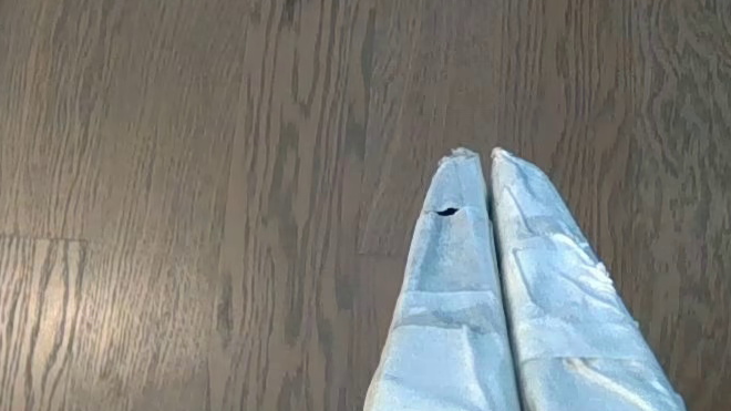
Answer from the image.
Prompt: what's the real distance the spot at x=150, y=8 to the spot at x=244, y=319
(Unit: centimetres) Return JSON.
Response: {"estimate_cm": 34.7}

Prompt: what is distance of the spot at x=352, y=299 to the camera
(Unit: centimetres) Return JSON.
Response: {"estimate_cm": 69.5}

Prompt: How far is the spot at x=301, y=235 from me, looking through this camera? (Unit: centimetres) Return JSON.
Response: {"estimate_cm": 71.3}

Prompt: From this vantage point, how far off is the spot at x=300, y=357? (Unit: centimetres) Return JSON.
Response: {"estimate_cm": 68.7}

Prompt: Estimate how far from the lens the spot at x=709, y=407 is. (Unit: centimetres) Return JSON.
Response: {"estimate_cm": 64.2}

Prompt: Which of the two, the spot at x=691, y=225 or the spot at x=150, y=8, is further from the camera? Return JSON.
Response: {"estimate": "spot at x=150, y=8"}

